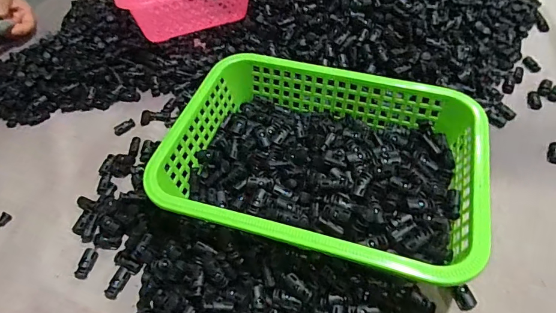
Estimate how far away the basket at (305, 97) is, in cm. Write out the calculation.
Edge pixels: (150, 158), (491, 254)
Real span: about 36.7 cm
Apparent span = sqrt((491 - 150)^2 + (254 - 158)^2) = 354 px
Focal length: about 390 px
Depth = focal length * real span / apparent span = 390 * 36.7 / 354 = 40.4 cm
